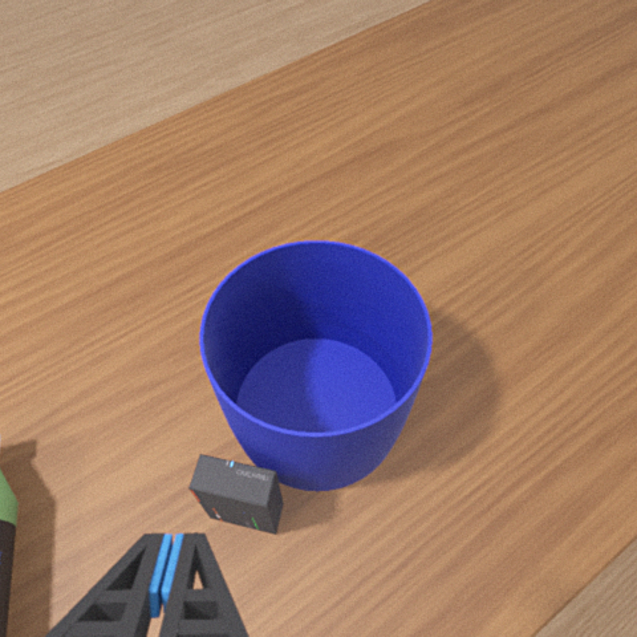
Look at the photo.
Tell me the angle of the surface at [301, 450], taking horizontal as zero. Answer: 90°.
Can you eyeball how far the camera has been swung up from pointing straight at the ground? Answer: 34°.
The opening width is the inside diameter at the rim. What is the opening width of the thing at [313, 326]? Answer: 12.3 centimetres.
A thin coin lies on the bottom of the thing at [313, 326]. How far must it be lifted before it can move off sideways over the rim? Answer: 10.6 centimetres.
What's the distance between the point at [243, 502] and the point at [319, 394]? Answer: 12.2 centimetres.
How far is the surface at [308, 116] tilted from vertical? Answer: 90°.
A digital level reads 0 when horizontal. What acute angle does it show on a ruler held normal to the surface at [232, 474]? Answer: 90°.
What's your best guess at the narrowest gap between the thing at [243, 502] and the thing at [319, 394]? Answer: 0.8 centimetres.
